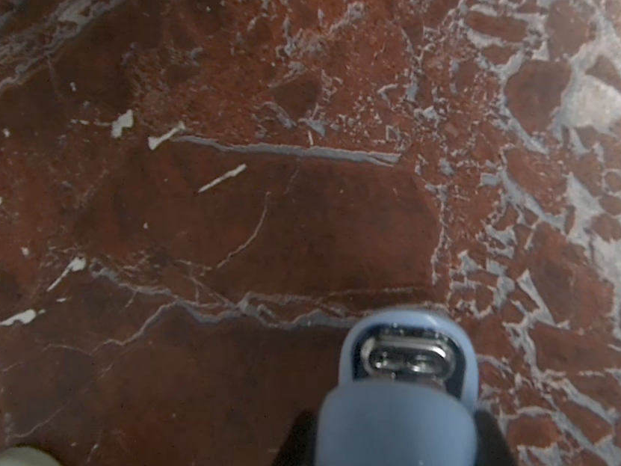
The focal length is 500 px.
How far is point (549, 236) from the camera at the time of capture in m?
0.12

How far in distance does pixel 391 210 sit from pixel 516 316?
3.9 cm

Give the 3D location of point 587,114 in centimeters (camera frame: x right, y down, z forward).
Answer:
(6.7, -2.6, 11.0)

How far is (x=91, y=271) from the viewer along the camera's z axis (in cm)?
16.4

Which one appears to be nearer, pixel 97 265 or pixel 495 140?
pixel 495 140

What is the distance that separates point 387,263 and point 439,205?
1.9 cm

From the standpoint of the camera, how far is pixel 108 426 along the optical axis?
165 millimetres

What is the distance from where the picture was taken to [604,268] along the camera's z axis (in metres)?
0.11

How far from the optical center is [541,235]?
117mm

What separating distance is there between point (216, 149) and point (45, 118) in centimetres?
5.8

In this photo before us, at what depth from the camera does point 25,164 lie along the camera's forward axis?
170 millimetres

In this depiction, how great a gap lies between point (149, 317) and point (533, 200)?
111mm

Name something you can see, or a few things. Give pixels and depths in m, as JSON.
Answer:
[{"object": "blue stapler", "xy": [394, 452], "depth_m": 0.077}]

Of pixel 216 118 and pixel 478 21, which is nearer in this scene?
pixel 478 21

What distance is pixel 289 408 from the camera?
0.14m

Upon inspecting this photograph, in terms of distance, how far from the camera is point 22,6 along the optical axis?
0.17 meters

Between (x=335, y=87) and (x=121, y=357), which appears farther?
(x=121, y=357)

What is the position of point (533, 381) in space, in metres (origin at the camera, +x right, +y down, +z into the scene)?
(0.054, 0.033, 0.121)
